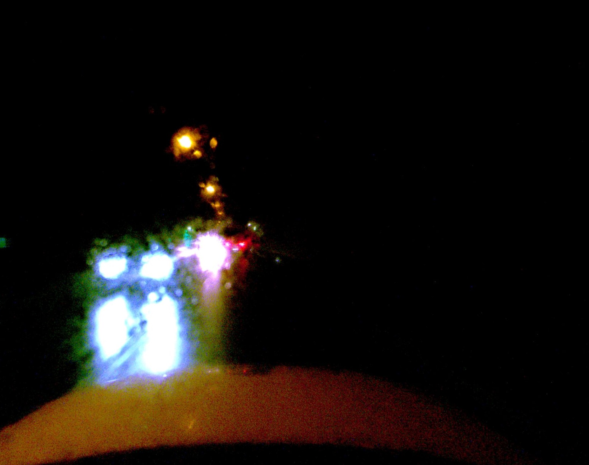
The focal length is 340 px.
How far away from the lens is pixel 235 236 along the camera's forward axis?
94.0 ft

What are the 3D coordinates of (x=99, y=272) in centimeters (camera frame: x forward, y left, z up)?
(1404, 874, -176)

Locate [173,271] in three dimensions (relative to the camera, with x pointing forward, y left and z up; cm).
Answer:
(1234, 461, -147)

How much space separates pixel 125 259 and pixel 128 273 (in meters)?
0.52

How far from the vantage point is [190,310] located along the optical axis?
7379 mm

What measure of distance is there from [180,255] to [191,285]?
2.41 metres

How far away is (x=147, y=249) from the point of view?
39.0ft

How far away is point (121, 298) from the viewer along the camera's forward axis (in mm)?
11224

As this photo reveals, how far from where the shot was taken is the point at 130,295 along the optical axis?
11544mm

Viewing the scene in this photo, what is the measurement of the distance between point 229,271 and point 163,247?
16412 mm

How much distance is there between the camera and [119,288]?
11485 mm

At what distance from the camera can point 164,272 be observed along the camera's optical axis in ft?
40.1

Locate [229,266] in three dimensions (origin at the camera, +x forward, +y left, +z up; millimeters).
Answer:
(28346, 5648, -2866)

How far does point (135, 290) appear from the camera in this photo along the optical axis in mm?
11719

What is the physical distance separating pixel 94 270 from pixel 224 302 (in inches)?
362

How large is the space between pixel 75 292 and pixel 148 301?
286 centimetres

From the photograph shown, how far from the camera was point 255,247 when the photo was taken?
28.9m
